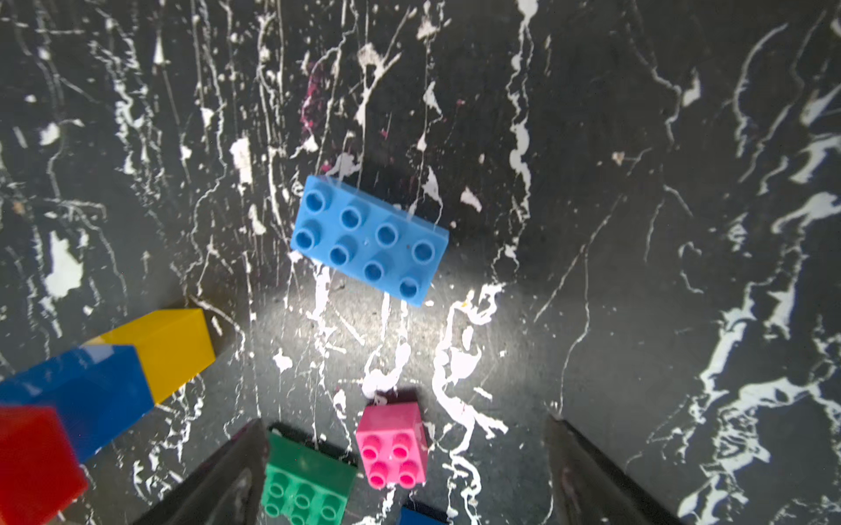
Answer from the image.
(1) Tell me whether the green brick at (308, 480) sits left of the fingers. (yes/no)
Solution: Yes.
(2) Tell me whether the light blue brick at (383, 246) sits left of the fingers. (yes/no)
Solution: Yes.
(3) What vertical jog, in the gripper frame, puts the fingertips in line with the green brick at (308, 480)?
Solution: Down: 9.1 cm.
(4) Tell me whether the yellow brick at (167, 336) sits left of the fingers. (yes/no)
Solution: Yes.
